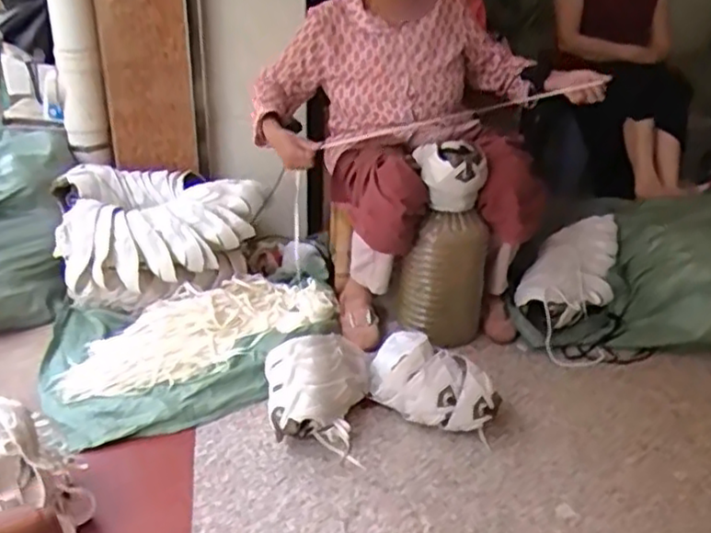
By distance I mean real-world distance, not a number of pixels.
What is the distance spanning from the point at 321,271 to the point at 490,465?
706 millimetres

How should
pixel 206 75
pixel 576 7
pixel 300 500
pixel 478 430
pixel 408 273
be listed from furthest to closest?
pixel 576 7, pixel 206 75, pixel 408 273, pixel 478 430, pixel 300 500

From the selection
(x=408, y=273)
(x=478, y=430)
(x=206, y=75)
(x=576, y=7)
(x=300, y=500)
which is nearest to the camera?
(x=300, y=500)

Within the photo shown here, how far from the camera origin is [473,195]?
142.7 centimetres

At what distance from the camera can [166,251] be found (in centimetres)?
158.4

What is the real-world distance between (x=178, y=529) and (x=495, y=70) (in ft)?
4.080

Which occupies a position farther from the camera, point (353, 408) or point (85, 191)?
point (85, 191)

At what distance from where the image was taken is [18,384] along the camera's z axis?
153.1 centimetres

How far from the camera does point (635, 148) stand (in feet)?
6.498

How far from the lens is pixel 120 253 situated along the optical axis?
162.7cm

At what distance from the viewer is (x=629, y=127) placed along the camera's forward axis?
6.617 feet

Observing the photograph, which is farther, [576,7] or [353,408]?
[576,7]

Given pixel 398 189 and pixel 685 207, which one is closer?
pixel 398 189

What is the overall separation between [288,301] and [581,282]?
69.7 centimetres

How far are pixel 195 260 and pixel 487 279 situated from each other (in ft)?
2.210

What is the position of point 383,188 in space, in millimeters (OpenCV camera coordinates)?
(56, -159, 1417)

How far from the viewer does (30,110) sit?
7.544ft

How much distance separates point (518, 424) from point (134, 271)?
93.7cm

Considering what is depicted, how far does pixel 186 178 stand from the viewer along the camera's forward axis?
5.974 ft

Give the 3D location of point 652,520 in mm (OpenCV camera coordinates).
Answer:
(500, 428, 1165)

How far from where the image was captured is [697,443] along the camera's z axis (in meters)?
1.341

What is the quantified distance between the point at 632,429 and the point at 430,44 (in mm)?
932

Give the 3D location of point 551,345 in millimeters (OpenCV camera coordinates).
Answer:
(447, 182, 1580)
